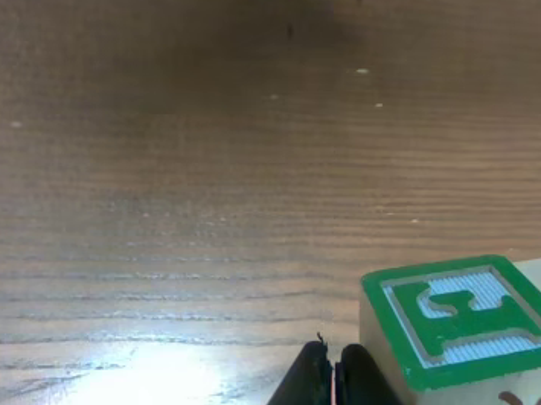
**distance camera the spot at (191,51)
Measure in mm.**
210

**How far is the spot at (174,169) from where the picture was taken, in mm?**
210

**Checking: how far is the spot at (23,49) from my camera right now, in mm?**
198

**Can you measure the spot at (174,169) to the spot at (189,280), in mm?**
47

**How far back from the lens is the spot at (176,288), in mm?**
211

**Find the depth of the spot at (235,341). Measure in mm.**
217

